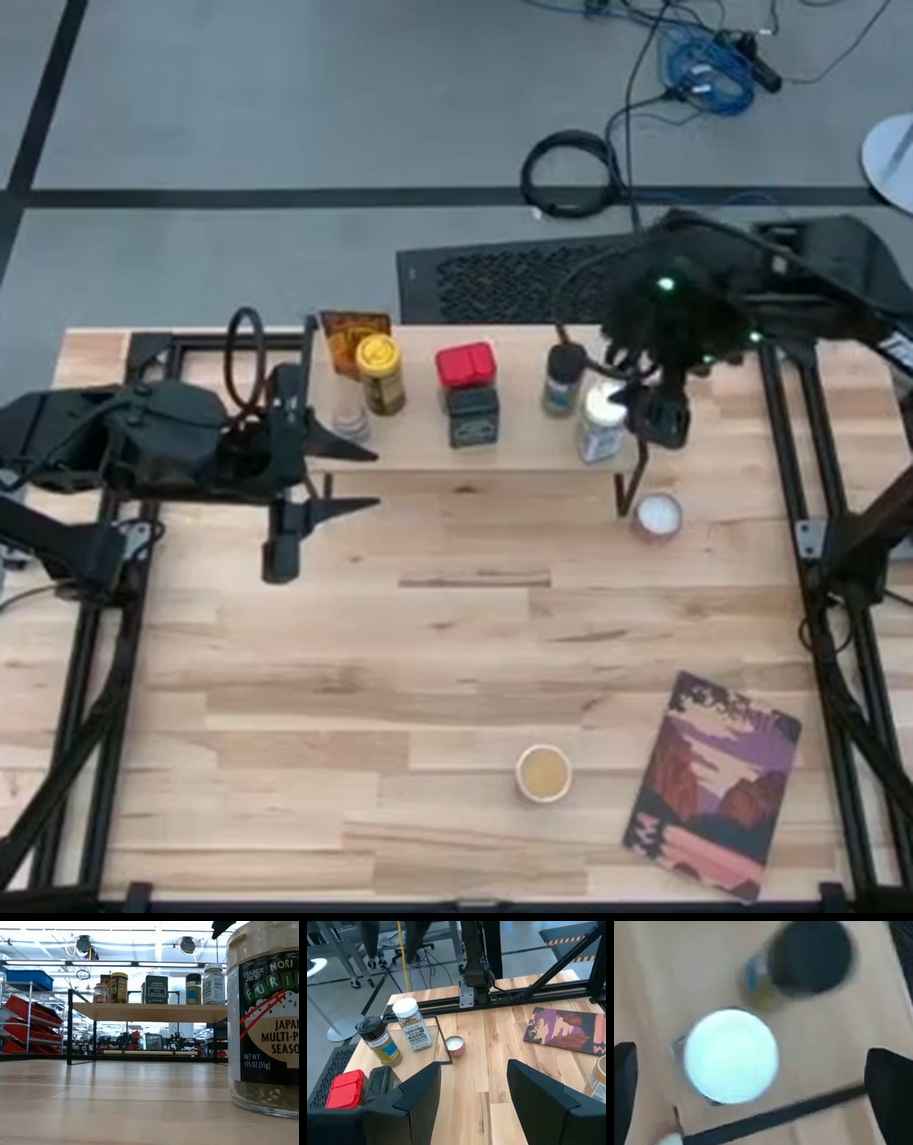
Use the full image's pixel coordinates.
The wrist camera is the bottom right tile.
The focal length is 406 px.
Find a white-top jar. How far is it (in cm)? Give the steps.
Position in the image: (733, 1056)
Opposite edges: (696, 1023), (765, 1091)
Size in the image = sqrt((765 - 696)^2 + (1091 - 1023)^2) = 97 px
Actual size ≈ 4.6 cm
Depth = focal length * actual size / size in the image = 406 * 4.6 / 97 = 19.3 cm
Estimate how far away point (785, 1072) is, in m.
0.31
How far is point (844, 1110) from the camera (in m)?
0.46
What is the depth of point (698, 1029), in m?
0.19
